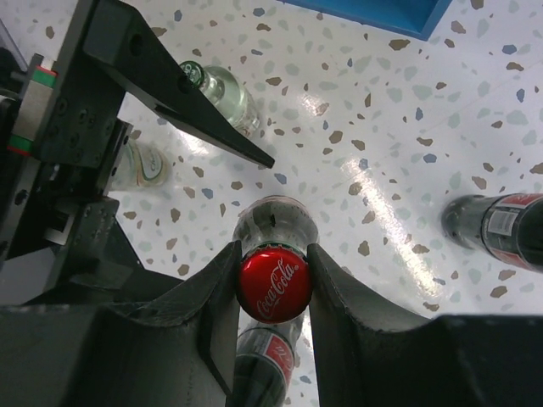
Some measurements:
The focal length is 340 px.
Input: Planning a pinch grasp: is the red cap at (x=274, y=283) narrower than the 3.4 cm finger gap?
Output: yes
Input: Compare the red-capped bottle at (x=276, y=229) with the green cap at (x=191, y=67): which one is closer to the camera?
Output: red-capped bottle
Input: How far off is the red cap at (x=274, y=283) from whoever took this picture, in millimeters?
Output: 111
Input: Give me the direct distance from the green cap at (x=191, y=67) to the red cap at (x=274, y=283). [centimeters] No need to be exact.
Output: 24
